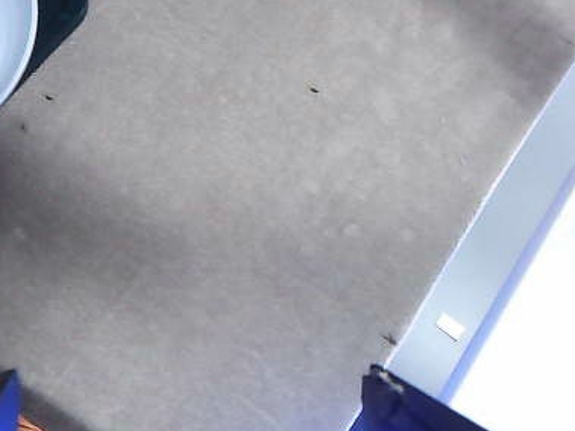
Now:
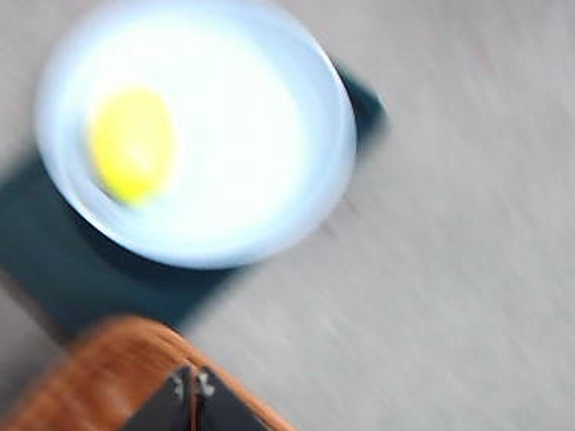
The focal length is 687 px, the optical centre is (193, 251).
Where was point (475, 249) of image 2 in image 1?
[179, 137]
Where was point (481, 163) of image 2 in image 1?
[191, 40]
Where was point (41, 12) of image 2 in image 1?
out of view
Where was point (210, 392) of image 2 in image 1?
on the gripper
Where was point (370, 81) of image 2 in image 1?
out of view
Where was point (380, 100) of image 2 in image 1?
out of view
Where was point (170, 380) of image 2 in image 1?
on the gripper
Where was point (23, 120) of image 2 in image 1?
out of view
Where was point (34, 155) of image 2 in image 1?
out of view
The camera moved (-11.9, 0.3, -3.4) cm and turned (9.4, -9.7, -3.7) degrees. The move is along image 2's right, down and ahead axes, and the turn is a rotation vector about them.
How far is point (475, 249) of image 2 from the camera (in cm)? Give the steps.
Same point in image 1: (179, 137)
Lens distortion: small
With the camera's turn undone = (179, 137) rotated by (-9.4, 9.7, 3.7) degrees = (299, 253)
Shift in x = 299 - 475 = -176 px
Pixels from centre = 299 - 193 = 106 px
Depth = (focal length * move right - pixels from centre * move ahead) / shift = (687 * (-11.9) - 106 * (-3.4)) / (-176) = (-8175.3 - (-360.4)) / (-176) = -7814.9 / (-176) = 44.4 cm
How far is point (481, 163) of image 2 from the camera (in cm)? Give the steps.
Same point in image 1: (191, 40)
Lens distortion: small
With the camera's turn undone = (191, 40) rotated by (-9.4, 9.7, 3.7) degrees = (316, 160)
Shift in x = 316 - 481 = -165 px
Pixels from centre = 316 - 193 = 123 px
Depth = (focal length * move right - pixels from centre * move ahead) / shift = (687 * (-11.9) - 123 * (-3.4)) / (-165) = (-8175.3 - (-418.2)) / (-165) = -7757.1 / (-165) = 47.0 cm
